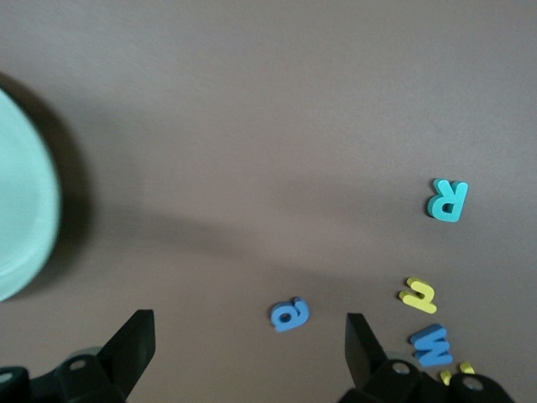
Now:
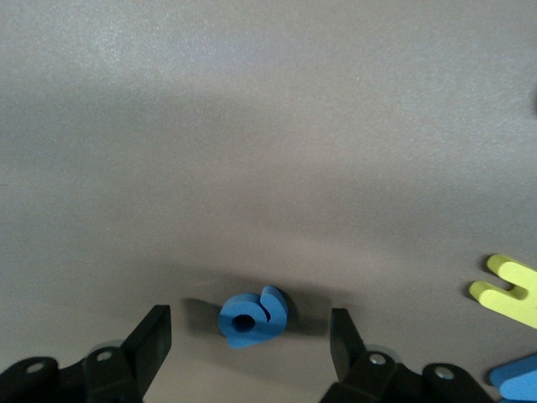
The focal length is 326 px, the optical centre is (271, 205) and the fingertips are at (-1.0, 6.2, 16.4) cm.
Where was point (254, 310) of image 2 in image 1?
[290, 310]
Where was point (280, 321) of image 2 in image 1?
[305, 315]
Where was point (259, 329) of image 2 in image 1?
[293, 320]
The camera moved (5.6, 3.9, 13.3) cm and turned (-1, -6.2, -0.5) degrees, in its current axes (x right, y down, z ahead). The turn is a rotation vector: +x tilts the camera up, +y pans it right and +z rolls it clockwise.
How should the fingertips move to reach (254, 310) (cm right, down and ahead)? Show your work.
In image 1: (290, 310)
Lens distortion: small
Corrected for the turn = (290, 310) rotated by (1, 6.2, 0.5) degrees = (325, 305)
Shift in x = 325 - 254 = 71 px
Pixels from centre = 325 - 271 = 54 px
Depth = (focal length * move right - pixels from centre * move ahead) / shift = (326 * 5.6 - 54 * 13.3) / 71 = (1825.6 - 718.2) / 71 = 1107.4 / 71 = 15.6 cm
Right of the camera = (x - centre x) * depth / focal length = (254 - 271) * 15.6 / 326 = -0.8 cm
Down from the camera = (y - centre y) * depth / focal length = (310 - 205) * 15.6 / 326 = 5.0 cm
Offset = (right, down, depth) - fingertips = (-0.8, 5.0, 15.6) - (-1.0, 6.2, 16.4) = (0.2, -1.2, -0.8) cm
Is that point where the fingertips would close? maybe
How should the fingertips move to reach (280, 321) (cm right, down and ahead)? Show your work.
In image 1: (305, 315)
Lens distortion: small
Corrected for the turn = (305, 315) rotated by (1, 6.2, 0.5) degrees = (340, 311)
Shift in x = 340 - 280 = 60 px
Pixels from centre = 340 - 271 = 69 px
Depth = (focal length * move right - pixels from centre * move ahead) / shift = (326 * 5.6 - 69 * 13.3) / 60 = (1825.6 - 917.7) / 60 = 907.9 / 60 = 15.1 cm
Right of the camera = (x - centre x) * depth / focal length = (280 - 271) * 15.1 / 326 = 0.4 cm
Down from the camera = (y - centre y) * depth / focal length = (321 - 205) * 15.1 / 326 = 5.4 cm
Offset = (right, down, depth) - fingertips = (0.4, 5.4, 15.1) - (-1.0, 6.2, 16.4) = (1.4, -0.8, -1.3) cm
Is that point where the fingertips would close? yes
